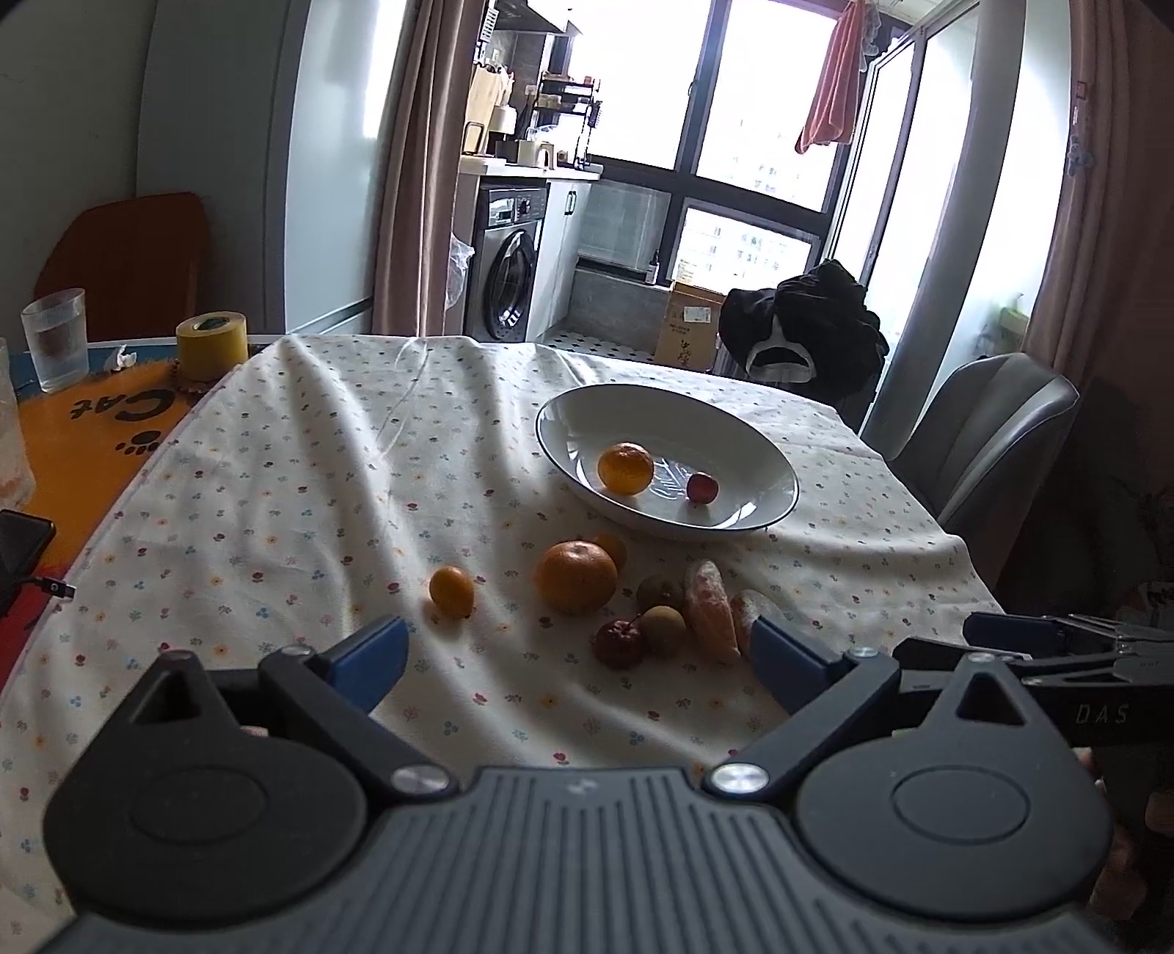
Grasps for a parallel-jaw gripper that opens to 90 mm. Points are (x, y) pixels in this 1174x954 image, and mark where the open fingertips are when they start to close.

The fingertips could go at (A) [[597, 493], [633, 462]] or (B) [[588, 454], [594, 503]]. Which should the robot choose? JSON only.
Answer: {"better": "A", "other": "slips"}

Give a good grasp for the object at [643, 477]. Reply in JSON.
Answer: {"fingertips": [[582, 463], [666, 495]]}

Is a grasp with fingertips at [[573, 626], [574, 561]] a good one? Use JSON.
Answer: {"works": true}

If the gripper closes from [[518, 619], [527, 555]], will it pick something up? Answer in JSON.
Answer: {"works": false, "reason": "slips"}

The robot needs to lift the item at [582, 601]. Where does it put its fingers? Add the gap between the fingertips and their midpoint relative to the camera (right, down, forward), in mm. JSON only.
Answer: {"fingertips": [[503, 594], [638, 589]], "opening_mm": 80, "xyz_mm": [-3, 58, 306]}

